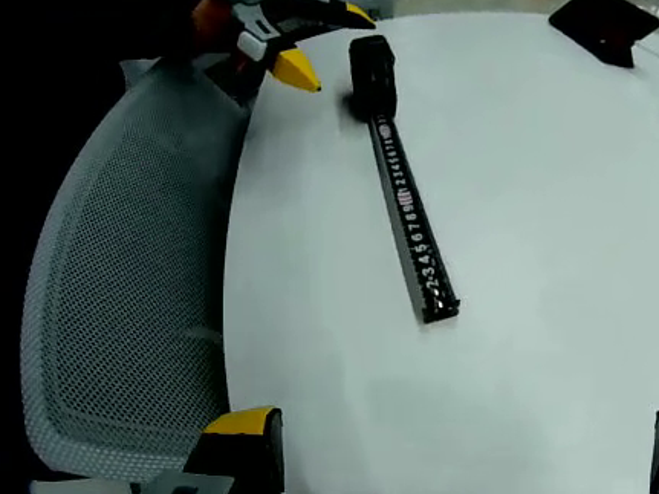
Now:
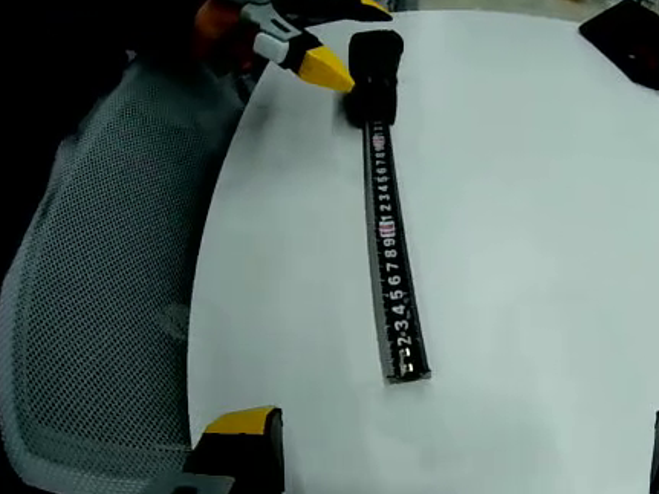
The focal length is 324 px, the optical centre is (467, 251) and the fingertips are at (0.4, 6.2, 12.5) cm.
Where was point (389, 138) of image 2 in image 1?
[394, 127]
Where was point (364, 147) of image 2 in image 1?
[373, 137]
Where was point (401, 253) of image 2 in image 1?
[423, 224]
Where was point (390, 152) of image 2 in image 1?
[397, 138]
